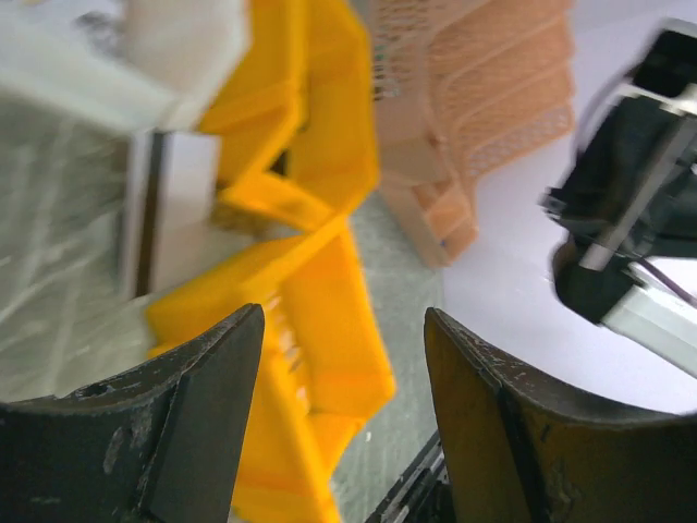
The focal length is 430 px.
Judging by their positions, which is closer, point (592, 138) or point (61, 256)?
point (61, 256)

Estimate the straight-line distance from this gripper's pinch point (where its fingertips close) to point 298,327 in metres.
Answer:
0.168

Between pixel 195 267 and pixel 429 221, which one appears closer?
pixel 195 267

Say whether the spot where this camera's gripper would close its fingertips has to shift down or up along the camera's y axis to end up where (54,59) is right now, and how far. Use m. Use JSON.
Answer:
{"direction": "up", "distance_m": 0.094}

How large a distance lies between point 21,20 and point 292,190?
168 mm

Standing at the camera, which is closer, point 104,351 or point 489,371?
point 489,371

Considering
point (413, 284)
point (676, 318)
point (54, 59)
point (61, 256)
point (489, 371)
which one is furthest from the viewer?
point (413, 284)

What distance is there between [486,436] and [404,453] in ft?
1.650

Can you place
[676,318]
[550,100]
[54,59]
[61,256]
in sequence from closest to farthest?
[54,59] → [61,256] → [676,318] → [550,100]

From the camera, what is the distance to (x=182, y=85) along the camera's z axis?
20.2 cm

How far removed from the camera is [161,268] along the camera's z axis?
0.744 ft

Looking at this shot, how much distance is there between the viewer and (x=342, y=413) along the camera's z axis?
0.325 meters

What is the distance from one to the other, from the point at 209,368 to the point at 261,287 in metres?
0.099

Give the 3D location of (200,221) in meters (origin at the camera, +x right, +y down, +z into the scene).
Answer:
(-0.083, -0.024, 0.242)

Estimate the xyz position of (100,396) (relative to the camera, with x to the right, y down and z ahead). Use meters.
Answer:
(-0.042, 0.022, 0.072)

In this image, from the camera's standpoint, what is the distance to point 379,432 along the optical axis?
472 millimetres

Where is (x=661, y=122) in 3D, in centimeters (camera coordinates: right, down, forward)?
(21.4, -9.6, 28.7)

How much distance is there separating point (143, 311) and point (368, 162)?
198 millimetres

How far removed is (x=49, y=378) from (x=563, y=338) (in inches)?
31.85

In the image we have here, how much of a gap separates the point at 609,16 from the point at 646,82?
1.964 ft

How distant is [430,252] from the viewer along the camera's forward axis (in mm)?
703

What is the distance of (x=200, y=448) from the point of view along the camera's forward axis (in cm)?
8.3

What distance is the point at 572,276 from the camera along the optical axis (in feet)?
1.291

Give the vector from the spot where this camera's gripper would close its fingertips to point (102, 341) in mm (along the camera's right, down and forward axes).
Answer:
(-116, 18, 50)

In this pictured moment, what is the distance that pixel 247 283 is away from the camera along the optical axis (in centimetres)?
18.4

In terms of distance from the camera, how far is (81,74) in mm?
164

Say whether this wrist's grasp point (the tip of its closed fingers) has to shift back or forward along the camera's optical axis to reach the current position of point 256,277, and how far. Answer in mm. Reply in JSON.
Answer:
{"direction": "forward", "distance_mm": 39}
